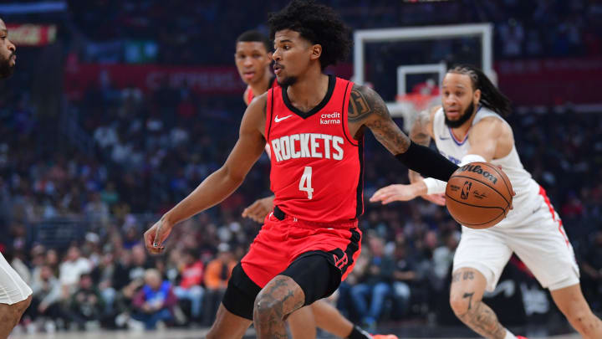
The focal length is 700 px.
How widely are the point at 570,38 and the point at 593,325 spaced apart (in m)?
13.2

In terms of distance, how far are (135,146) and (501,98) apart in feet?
45.0

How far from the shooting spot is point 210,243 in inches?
500

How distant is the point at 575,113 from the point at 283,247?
13.6 m

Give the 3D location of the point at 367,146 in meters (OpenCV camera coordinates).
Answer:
(1.61, -0.57, 17.00)

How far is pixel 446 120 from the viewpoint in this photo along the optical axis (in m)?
5.13

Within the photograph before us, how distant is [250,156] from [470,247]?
1929 millimetres

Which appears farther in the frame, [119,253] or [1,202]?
[1,202]

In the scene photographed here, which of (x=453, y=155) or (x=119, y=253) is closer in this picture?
(x=453, y=155)

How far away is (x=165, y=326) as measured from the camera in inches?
442

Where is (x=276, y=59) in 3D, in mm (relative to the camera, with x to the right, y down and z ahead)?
(-134, -600, 3812)

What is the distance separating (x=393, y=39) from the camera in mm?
10961

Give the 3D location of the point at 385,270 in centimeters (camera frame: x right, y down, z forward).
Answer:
(128, 154, 1067)

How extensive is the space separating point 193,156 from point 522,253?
12528 millimetres

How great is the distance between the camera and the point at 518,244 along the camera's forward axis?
5.01 m

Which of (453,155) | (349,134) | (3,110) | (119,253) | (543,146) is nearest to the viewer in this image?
(349,134)

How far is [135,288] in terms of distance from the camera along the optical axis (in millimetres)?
11375

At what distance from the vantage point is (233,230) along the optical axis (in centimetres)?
1312

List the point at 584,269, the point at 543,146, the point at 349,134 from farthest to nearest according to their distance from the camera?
1. the point at 543,146
2. the point at 584,269
3. the point at 349,134

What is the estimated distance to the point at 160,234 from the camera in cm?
389

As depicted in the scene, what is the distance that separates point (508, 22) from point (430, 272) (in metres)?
8.36

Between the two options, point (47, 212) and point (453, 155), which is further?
point (47, 212)

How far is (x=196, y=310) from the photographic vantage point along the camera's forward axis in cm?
1118
